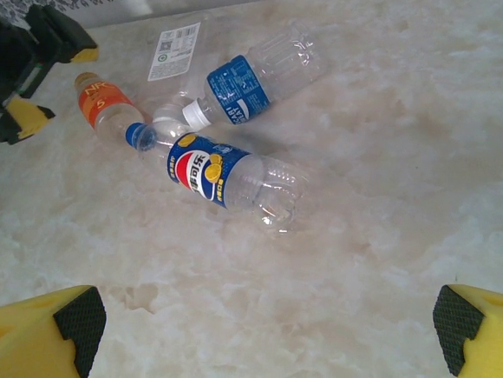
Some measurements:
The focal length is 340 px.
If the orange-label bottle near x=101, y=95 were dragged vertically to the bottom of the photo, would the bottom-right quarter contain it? no
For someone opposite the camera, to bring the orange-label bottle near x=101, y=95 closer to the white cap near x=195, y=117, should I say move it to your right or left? left
